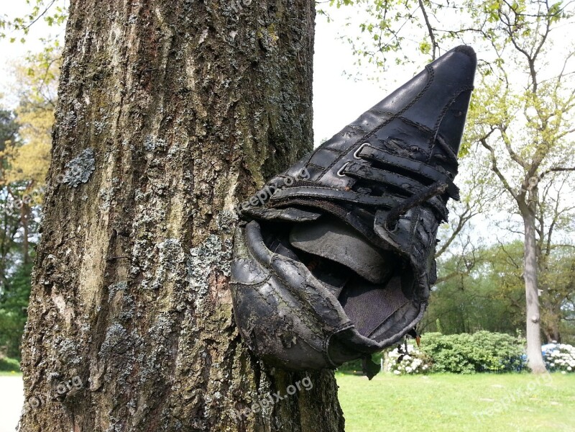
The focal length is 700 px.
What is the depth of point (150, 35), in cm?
52.7
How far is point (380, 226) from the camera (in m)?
0.447
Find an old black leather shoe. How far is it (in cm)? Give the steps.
Location: (355, 227)
Edge pixels: (266, 360), (470, 49)
Size in the image = √((470 - 266)² + (360 - 49)²) = 372 px
Physical size ≈ 25.0 cm
Distance = focal length × physical size / size in the image = 700 × 25.0 / 372 = 47.0 cm
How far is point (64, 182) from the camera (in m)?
0.524
